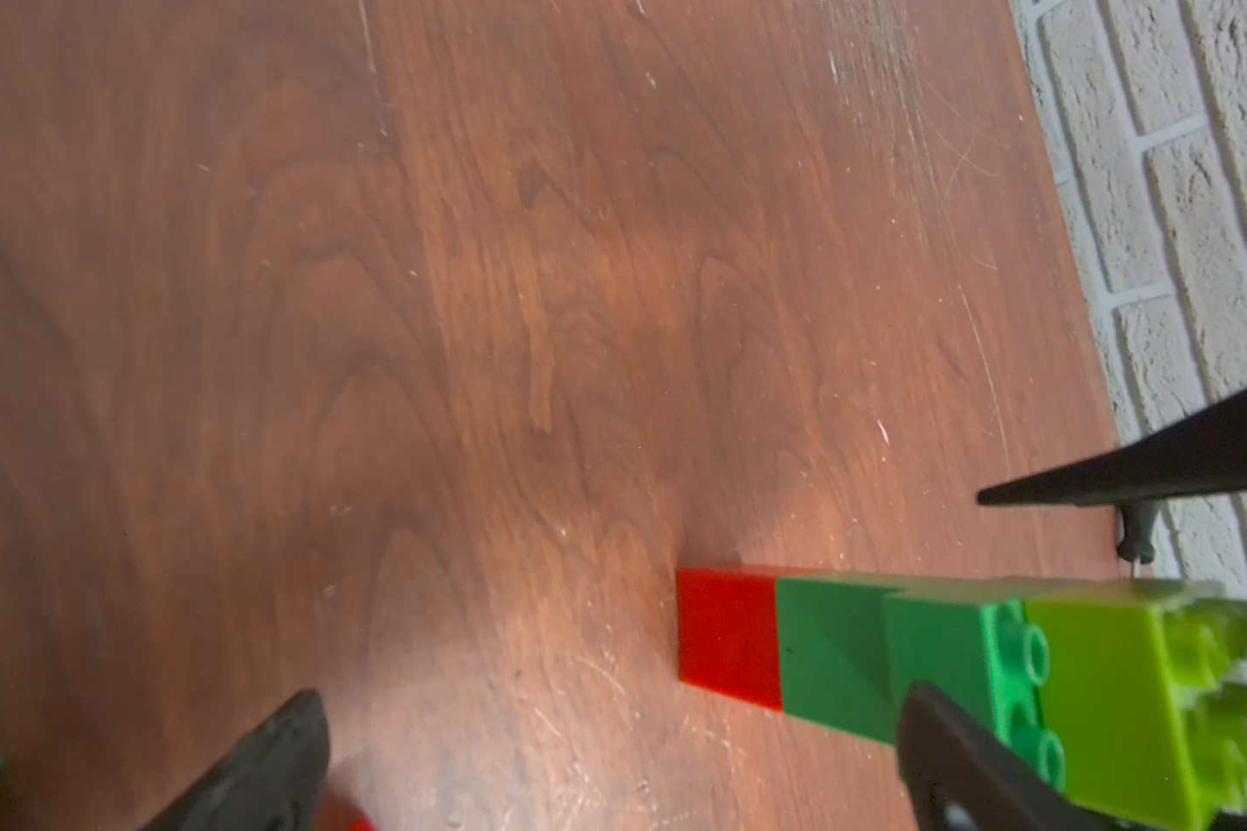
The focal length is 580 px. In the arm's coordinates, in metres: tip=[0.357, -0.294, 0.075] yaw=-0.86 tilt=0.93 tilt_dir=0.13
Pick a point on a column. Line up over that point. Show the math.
Column: at (960, 665)
Going straight down, the gripper lands at: (474, 652)
Gap right in the image ≈ 0.052 m
Gap up in the image ≈ 0.004 m
Image right, in the arm's axes = (cos(yaw), sin(yaw)) = (cos(-0.86), sin(-0.86)) = (0.652, -0.758)
Image up, in the arm's axes = (-sin(yaw), cos(yaw)) = (0.758, 0.652)
Move = gap right × image right + gap up × image up = 0.052 × (0.652, -0.758) + 0.004 × (0.758, 0.652) = (0.037, -0.037) m
New position = tip + move = (0.357, -0.294) + (0.037, -0.037) = (0.394, -0.331) m
Distance to move = √(0.037² + (-0.037)²) = 0.052 m
Lined up before the move (within 0.02 m)? 0.052 ≥ 0.02, so no
